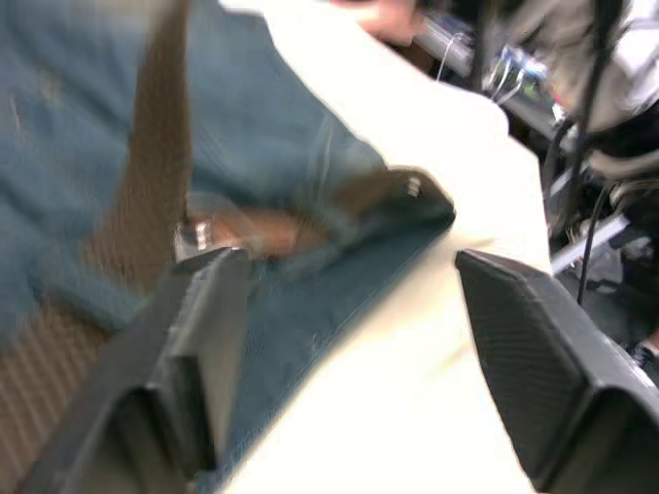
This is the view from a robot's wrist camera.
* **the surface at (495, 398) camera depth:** 78 mm
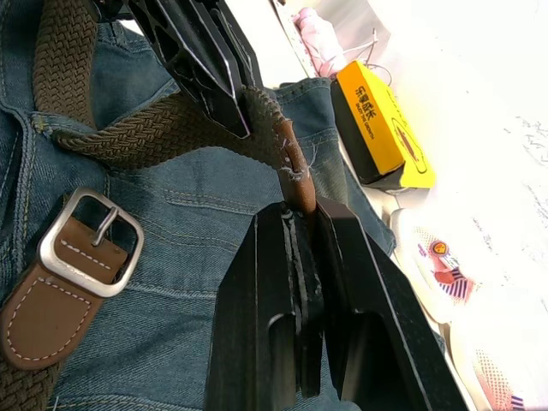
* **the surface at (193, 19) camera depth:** 117 mm
